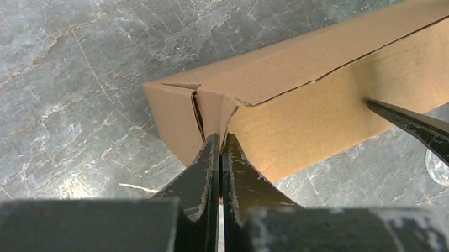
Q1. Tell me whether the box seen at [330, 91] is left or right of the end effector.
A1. Right.

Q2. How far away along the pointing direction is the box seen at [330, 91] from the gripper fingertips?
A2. Around 4 centimeters.

